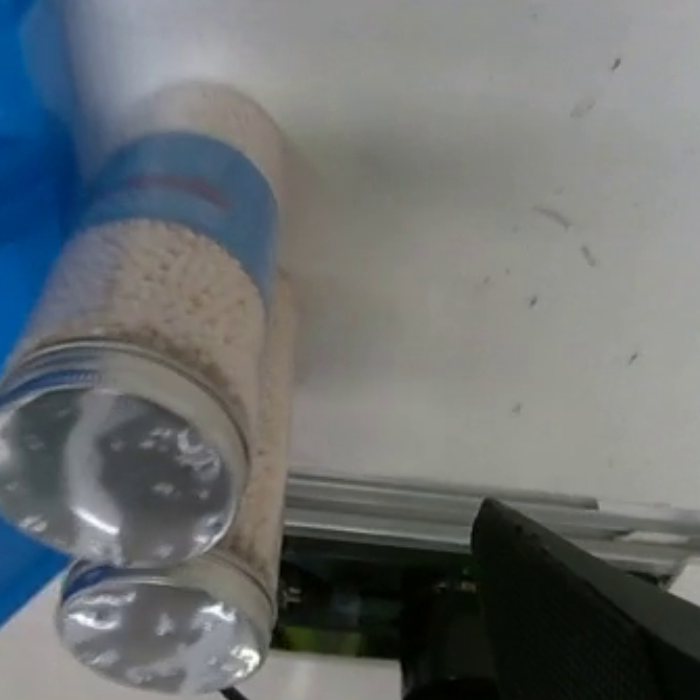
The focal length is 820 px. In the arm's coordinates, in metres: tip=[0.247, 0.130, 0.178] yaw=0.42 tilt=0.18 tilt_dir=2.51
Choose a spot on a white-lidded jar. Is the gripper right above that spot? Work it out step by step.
White-lidded jar: pixel (115, 439)
Where the gripper would land: (249, 380)
Gap right in the image: about -0.025 m
Gap up in the image: about -0.002 m
Image right, in the arm's axes = (cos(yaw), sin(yaw)) = (cos(0.42), sin(0.42)) = (0.913, 0.408)
Image up, in the arm's axes = (-sin(yaw), cos(yaw)) = (-0.408, 0.913)
Move = gap right * image right + gap up * image up = -0.025 * (0.913, 0.408) + (-0.002) * (-0.408, 0.913) = (-0.022, -0.012) m
Target = tip + move = (0.247, 0.130) + (-0.022, -0.012) = (0.225, 0.118) m
Length of the move = sqrt((-0.022)^2 + (-0.012)^2) = 0.025 m
Lined up (within 0.02 m)? 0.025 >= 0.02, so no
